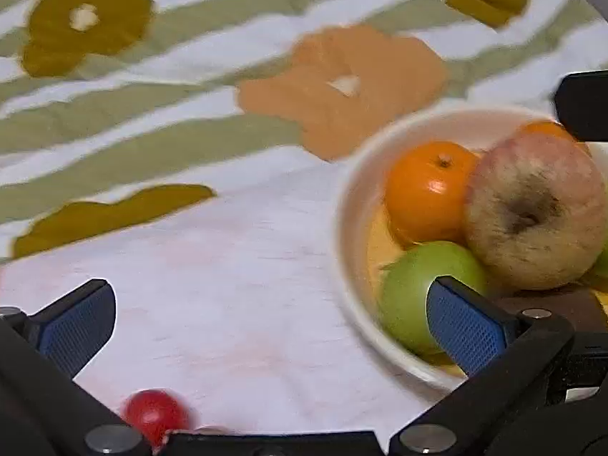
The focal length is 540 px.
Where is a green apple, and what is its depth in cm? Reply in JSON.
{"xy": [409, 275], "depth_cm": 22.8}
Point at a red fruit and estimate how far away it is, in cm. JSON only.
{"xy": [151, 411], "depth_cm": 22.5}
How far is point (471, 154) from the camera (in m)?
0.277
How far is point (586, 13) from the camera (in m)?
0.666
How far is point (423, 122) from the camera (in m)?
0.325
